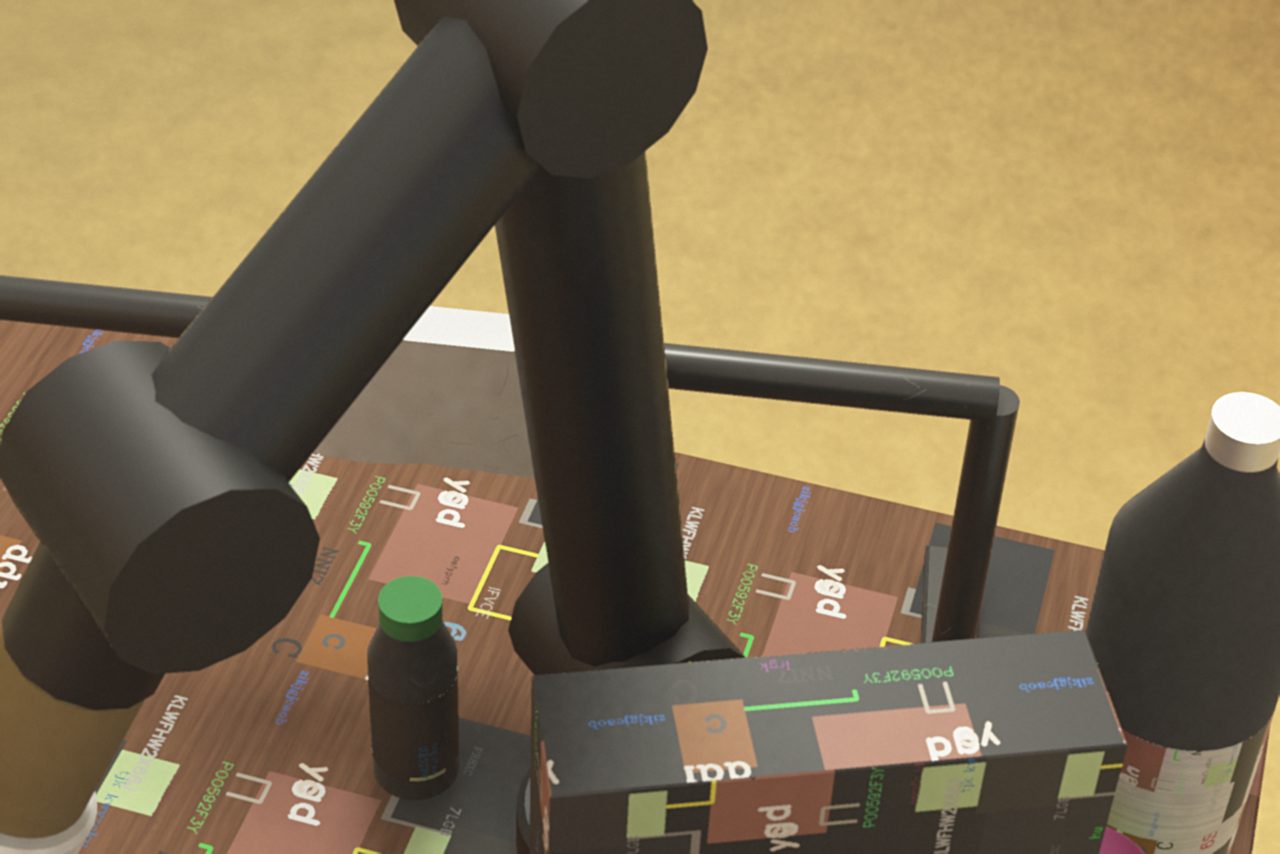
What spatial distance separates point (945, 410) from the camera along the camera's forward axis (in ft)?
3.91

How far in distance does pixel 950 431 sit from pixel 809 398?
1391 mm

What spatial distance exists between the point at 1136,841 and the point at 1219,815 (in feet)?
0.13

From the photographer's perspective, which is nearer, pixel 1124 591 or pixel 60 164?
pixel 1124 591

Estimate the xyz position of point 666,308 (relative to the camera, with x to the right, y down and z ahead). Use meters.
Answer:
(0.028, -0.126, 2.691)

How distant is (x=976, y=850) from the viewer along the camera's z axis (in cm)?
93.6

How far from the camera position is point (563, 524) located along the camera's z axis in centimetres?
103.9

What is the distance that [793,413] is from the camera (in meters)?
2.58

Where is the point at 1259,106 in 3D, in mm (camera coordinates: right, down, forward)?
(734, -379, 2999)

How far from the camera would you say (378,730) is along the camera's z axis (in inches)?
48.37

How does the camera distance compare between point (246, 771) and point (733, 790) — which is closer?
point (733, 790)

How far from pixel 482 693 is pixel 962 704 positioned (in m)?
0.44

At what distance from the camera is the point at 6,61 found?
116.98 inches

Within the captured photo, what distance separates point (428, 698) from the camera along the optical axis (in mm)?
1204

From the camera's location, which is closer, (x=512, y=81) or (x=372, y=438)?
(x=512, y=81)

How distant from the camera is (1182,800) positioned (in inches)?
43.96

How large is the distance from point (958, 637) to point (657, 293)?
399mm
